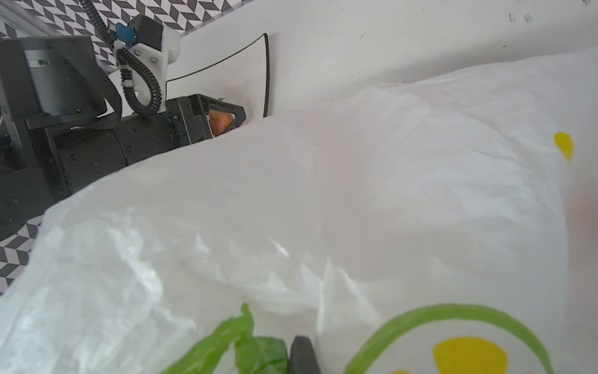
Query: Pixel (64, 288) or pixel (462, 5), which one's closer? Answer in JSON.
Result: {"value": "pixel (64, 288)"}
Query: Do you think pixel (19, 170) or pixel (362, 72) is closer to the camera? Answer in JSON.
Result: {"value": "pixel (19, 170)"}
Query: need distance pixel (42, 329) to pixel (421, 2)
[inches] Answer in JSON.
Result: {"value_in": 16.1}
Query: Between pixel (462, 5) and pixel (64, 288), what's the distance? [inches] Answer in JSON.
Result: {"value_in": 15.5}
